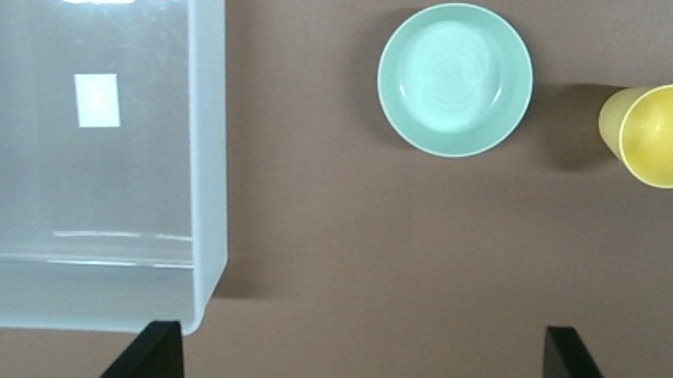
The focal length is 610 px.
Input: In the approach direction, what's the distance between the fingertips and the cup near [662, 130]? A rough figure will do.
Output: That'd be 35 centimeters.
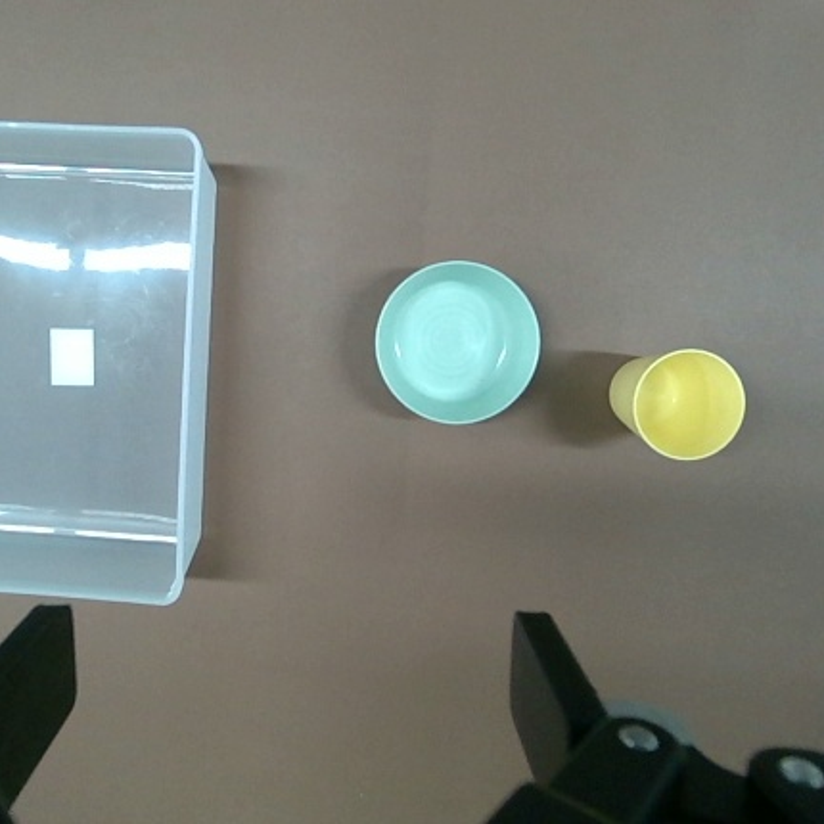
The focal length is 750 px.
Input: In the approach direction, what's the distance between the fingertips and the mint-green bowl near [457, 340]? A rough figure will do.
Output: That'd be 43 centimeters.
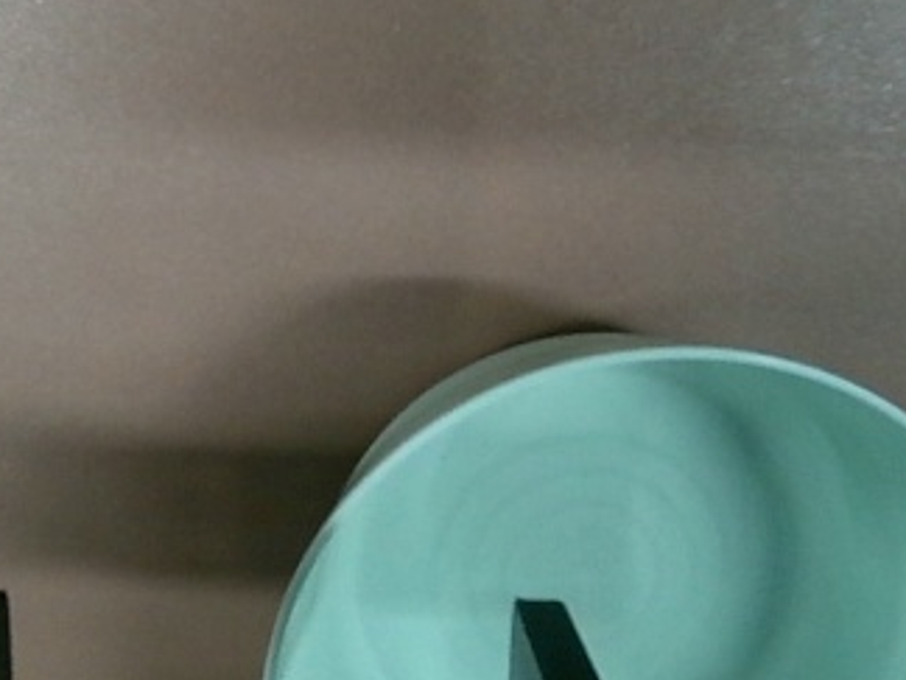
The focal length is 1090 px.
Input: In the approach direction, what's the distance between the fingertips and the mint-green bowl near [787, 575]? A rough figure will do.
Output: That'd be 4 centimeters.
